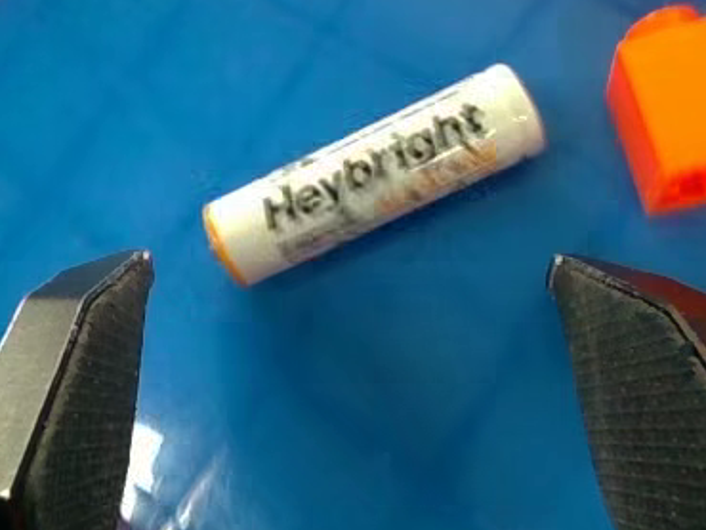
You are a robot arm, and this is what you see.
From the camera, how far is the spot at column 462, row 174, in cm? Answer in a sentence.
From where the picture was taken, the spot at column 462, row 174 is about 11.0 centimeters away.
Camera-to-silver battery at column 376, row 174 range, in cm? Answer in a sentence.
The silver battery at column 376, row 174 lies at roughly 10.8 centimeters from the camera.
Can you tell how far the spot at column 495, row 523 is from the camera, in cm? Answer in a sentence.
The depth of the spot at column 495, row 523 is 10.5 centimeters.
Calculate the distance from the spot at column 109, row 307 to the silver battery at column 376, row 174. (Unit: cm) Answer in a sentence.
The real-world distance between the spot at column 109, row 307 and the silver battery at column 376, row 174 is approximately 4.5 centimeters.
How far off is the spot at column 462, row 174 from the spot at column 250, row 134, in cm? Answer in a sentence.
A straight line from the spot at column 250, row 134 to the spot at column 462, row 174 would be 3.8 centimeters long.
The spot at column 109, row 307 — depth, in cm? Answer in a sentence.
The camera sees the spot at column 109, row 307 at a depth of 7.9 centimeters.
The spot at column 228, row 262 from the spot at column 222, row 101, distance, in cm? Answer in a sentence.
A straight line from the spot at column 228, row 262 to the spot at column 222, row 101 would be 3.5 centimeters long.
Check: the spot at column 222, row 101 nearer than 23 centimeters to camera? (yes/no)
yes
